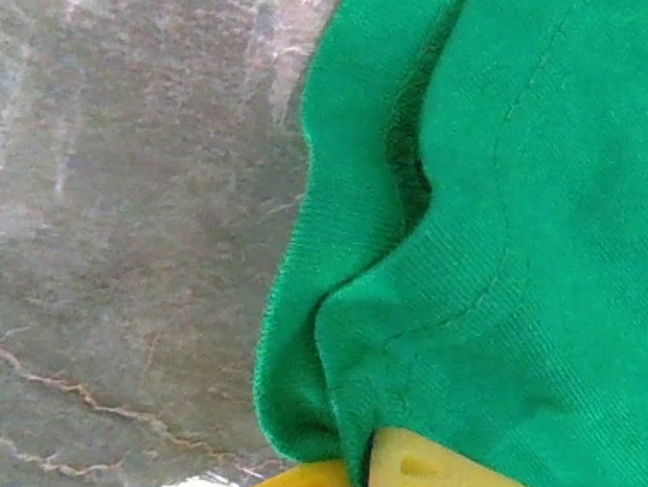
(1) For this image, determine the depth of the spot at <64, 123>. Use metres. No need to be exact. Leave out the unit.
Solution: 0.09
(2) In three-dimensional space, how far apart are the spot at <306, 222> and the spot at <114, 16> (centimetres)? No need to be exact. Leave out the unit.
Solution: 4
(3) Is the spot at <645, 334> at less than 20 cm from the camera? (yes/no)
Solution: yes
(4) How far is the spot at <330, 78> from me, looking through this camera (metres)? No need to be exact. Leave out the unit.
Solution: 0.09
